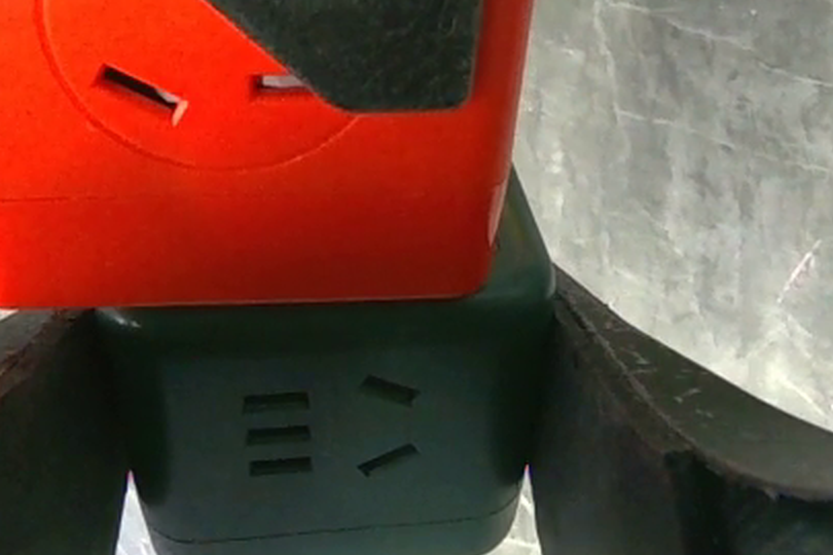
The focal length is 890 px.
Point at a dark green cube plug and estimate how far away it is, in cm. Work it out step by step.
Pixel: (328, 420)
Edges: (136, 482), (544, 353)
Span in the image = √((544 − 136)² + (482 − 353)²) = 428 px
Actual span ≈ 5.7 cm
Distance = focal length × actual span ÷ span in the image = 890 × 5.7 ÷ 428 = 11.9 cm
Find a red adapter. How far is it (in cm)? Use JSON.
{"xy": [153, 179], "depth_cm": 8.7}
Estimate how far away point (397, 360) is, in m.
0.108
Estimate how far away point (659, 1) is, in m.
0.271
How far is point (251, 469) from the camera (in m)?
0.116
